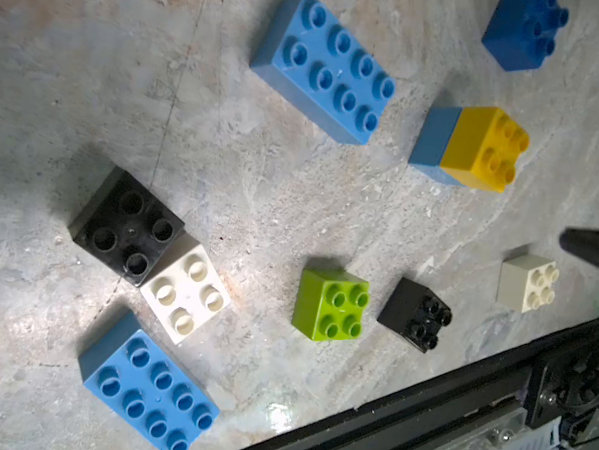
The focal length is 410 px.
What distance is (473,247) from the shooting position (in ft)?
1.01

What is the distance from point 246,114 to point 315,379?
0.498 feet

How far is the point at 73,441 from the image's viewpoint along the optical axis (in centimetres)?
16.9

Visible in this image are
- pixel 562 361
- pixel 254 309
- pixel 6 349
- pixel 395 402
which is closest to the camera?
pixel 6 349

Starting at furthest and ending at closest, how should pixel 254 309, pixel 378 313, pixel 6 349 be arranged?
pixel 378 313 → pixel 254 309 → pixel 6 349

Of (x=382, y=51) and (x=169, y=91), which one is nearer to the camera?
(x=169, y=91)

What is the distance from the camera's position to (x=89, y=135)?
149 mm

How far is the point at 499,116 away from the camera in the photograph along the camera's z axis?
0.23 metres

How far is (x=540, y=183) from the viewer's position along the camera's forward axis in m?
0.33

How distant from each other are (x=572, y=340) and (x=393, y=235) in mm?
260

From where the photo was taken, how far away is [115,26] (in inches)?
5.80

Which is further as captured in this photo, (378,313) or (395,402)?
(395,402)

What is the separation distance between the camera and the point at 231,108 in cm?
18.2

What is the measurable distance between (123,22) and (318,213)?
125mm

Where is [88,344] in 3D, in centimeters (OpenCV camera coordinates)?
(-9.4, 5.0, 16.4)

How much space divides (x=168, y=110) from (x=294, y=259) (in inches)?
3.85

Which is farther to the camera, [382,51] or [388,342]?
[388,342]

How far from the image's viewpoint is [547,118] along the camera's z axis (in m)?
0.32

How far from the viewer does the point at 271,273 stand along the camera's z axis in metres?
0.21

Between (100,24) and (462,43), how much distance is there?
0.20 metres

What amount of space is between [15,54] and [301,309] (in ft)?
0.55

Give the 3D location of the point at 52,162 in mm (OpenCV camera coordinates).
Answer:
(-95, -23, 143)

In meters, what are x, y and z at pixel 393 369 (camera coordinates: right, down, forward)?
(0.060, 0.092, 0.289)
